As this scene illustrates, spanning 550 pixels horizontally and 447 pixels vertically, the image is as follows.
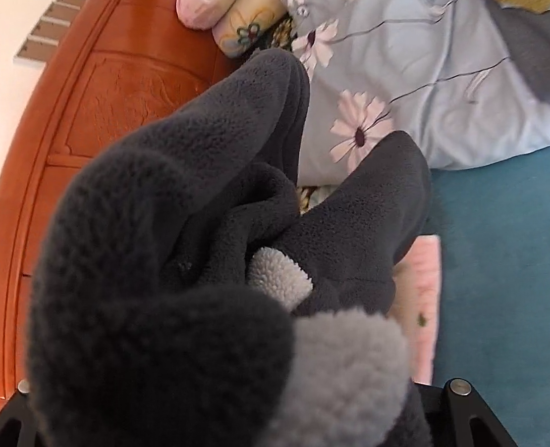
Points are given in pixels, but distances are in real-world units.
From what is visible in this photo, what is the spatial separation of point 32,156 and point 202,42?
0.655 m

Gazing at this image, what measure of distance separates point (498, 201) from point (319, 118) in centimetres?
34.2

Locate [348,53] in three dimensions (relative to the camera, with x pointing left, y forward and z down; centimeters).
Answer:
(-13.8, 48.7, -30.1)

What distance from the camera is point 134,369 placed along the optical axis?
0.150 feet

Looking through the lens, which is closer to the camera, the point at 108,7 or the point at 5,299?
the point at 5,299

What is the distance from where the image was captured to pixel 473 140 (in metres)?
0.332

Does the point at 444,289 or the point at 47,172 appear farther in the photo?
the point at 47,172

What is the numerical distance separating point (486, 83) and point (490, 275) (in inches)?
9.93

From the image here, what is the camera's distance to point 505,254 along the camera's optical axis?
0.319 m

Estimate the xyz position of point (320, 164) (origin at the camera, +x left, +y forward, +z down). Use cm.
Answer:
(-8.0, 53.7, -10.2)

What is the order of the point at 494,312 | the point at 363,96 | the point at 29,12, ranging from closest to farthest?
the point at 494,312 → the point at 363,96 → the point at 29,12

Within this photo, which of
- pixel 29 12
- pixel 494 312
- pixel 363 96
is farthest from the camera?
pixel 29 12

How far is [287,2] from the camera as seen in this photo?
64.9 centimetres

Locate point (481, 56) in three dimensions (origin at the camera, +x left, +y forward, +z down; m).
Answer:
(-0.300, 0.322, -0.233)

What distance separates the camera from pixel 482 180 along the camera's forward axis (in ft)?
1.176

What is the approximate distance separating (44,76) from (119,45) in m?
0.250

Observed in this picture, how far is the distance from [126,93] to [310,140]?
538 millimetres

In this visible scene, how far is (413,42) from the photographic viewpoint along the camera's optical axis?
0.393m

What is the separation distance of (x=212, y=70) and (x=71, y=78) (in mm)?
438

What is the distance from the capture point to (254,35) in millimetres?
893

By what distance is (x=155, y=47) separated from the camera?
80.7 cm

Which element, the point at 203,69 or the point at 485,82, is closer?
the point at 485,82

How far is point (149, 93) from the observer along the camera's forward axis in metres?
0.765
